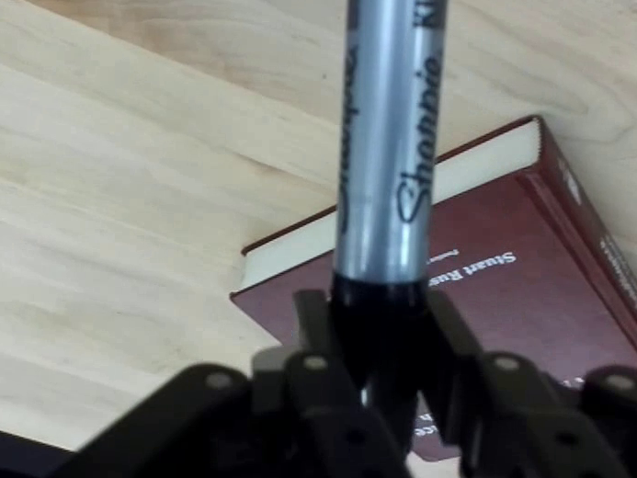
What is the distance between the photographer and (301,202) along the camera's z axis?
0.415 meters

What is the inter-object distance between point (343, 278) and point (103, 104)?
0.265 metres

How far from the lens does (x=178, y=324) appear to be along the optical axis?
1.693 feet

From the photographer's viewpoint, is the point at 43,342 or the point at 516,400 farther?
the point at 43,342

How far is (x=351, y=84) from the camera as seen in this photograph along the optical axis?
149 mm

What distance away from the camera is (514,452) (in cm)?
10.5

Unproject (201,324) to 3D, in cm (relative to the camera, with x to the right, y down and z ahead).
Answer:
(-9.1, 6.6, 51.3)

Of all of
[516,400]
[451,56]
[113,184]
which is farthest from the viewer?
[113,184]

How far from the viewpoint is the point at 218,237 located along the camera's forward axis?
44.3 centimetres

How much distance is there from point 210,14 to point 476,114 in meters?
0.145

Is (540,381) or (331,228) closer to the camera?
(540,381)

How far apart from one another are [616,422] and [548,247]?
0.260 metres

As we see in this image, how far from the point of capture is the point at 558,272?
38.3cm

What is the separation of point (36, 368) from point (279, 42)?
401 mm

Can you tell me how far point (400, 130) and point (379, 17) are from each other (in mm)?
23

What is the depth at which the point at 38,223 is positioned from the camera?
1.470ft

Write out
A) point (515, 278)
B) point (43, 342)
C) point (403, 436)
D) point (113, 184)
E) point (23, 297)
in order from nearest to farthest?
point (403, 436) → point (515, 278) → point (113, 184) → point (23, 297) → point (43, 342)

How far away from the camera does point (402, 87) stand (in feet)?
0.472

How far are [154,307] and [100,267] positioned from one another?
0.176 ft

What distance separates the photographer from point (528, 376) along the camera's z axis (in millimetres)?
129

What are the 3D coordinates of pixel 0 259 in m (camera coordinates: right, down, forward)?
(-0.235, 0.015, 0.479)

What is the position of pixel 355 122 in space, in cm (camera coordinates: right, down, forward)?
(0.8, -2.5, 14.9)

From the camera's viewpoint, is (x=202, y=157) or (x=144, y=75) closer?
(x=144, y=75)
